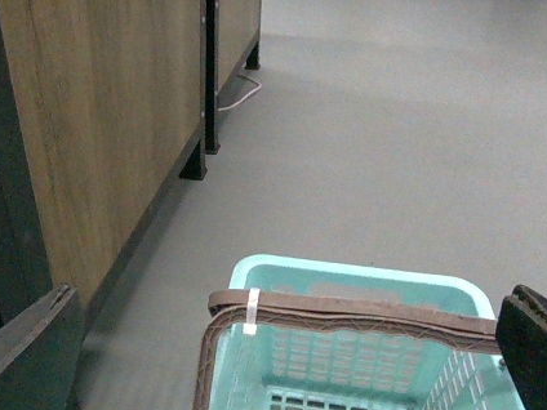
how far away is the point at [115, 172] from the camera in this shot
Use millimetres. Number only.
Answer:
625
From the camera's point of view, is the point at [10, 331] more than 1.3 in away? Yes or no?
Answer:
Yes
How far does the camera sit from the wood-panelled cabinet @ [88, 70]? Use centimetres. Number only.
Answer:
51.9
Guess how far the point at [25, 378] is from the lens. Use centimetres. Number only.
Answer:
7.6
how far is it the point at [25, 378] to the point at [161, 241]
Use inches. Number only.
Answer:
35.3
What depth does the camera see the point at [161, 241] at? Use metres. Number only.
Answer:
0.954
